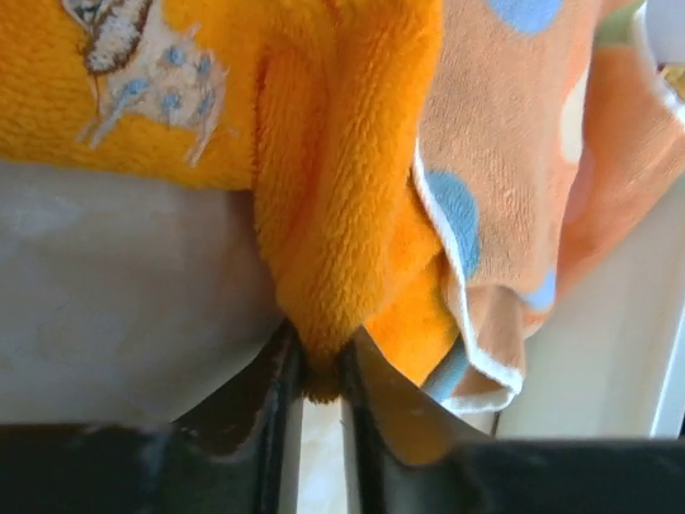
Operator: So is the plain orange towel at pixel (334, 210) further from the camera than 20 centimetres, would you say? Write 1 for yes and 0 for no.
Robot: 0
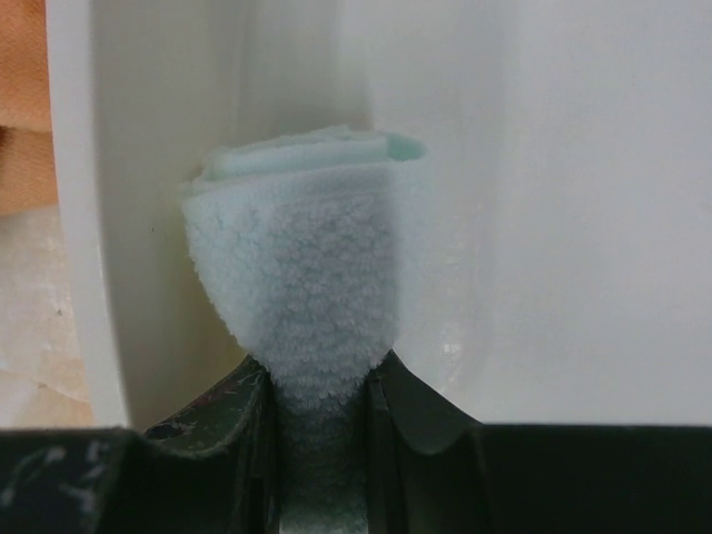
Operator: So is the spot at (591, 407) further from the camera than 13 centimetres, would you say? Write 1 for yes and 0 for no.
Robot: 1
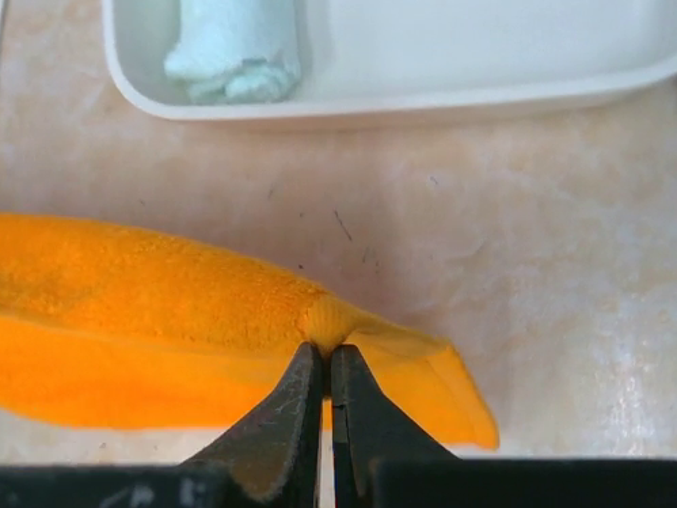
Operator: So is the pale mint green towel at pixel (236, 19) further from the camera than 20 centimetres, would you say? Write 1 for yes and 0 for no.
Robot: 1
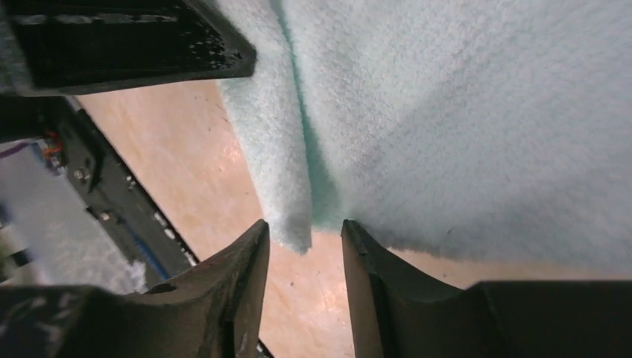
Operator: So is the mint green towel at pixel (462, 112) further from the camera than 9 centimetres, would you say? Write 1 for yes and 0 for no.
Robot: 1
